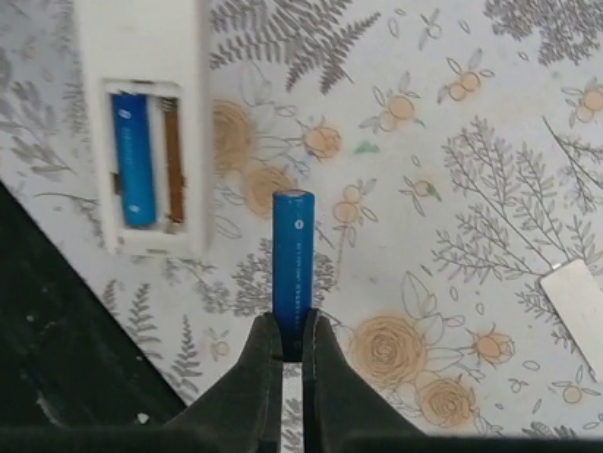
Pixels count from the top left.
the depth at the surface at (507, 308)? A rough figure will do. 296 millimetres.
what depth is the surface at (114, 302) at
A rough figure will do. 327 millimetres.
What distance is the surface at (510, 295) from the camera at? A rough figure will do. 296 millimetres.
